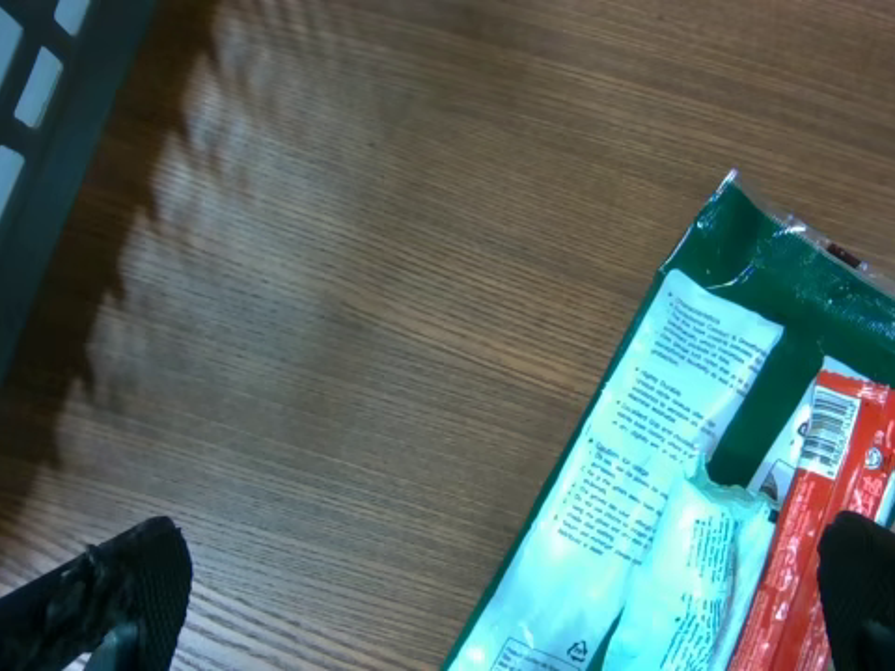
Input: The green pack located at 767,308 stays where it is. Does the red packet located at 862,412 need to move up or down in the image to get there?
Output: Up.
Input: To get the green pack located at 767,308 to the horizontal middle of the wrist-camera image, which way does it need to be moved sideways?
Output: Left.
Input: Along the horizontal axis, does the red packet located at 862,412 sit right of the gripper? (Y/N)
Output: Y.
